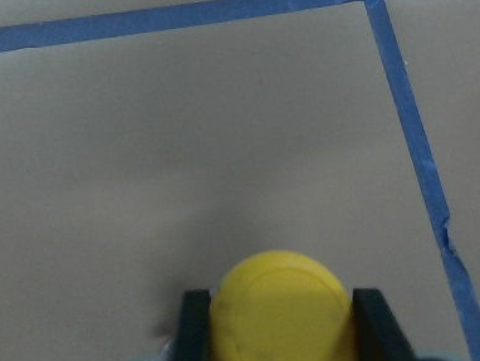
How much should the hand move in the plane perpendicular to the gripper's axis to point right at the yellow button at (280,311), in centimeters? 0.1 centimeters left and 1.2 centimeters up.
